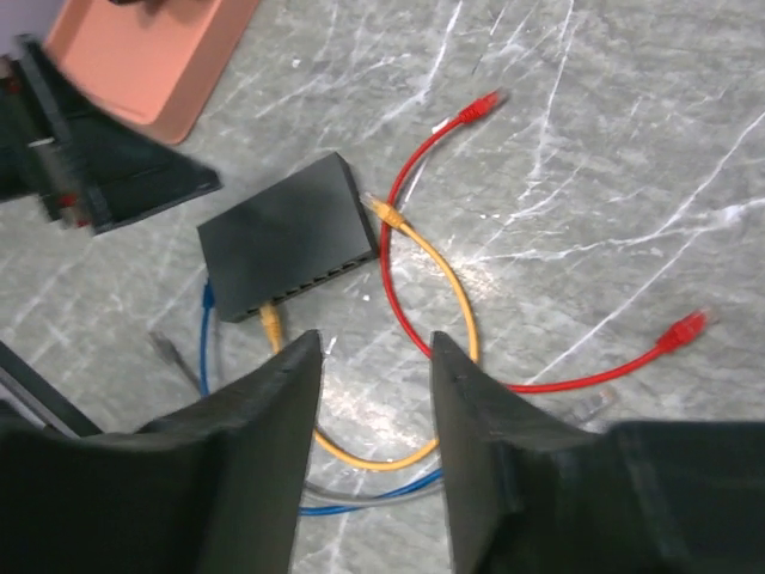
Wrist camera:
The correct sideways move for the gripper to avoid the red plug @ <691, 325> is to the left.
From the camera's view, relative to the yellow plug @ <269, 317>, the red plug @ <691, 325> is on the right.
